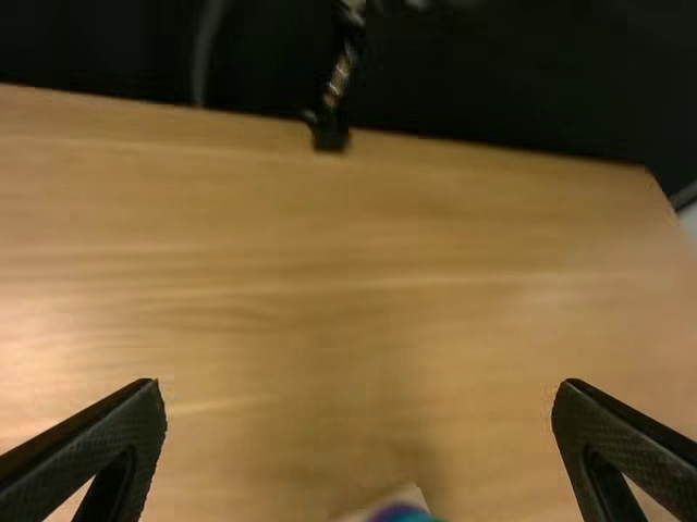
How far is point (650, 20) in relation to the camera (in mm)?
606

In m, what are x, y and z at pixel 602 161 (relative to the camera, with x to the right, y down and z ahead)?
(0.502, -0.196, 0.845)

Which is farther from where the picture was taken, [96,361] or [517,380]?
[517,380]

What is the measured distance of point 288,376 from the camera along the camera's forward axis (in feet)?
1.332

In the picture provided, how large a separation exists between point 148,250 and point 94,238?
0.160ft

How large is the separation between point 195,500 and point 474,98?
66.2cm

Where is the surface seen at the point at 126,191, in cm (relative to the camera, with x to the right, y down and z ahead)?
(-23.0, -6.9, 43.2)

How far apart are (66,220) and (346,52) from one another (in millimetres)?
345

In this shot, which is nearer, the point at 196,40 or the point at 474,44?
the point at 196,40

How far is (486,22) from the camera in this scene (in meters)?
0.577

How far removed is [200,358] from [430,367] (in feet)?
0.786

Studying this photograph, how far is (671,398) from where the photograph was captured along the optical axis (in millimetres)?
586

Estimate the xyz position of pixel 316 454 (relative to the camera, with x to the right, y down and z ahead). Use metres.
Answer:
(-0.032, 0.176, 0.383)

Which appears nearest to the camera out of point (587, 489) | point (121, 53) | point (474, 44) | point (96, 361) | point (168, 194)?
point (587, 489)

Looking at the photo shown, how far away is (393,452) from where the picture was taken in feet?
1.341

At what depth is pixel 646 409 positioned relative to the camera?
55.8 centimetres

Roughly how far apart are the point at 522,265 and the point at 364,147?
276mm

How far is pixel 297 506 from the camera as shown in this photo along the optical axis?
35.8cm

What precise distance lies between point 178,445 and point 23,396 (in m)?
0.122

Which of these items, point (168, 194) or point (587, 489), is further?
point (168, 194)

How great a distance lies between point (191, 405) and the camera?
36.4 centimetres

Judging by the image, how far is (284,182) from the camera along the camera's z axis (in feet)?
1.678

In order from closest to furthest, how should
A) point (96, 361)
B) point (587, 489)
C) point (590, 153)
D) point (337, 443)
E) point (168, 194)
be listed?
point (587, 489) < point (96, 361) < point (337, 443) < point (168, 194) < point (590, 153)
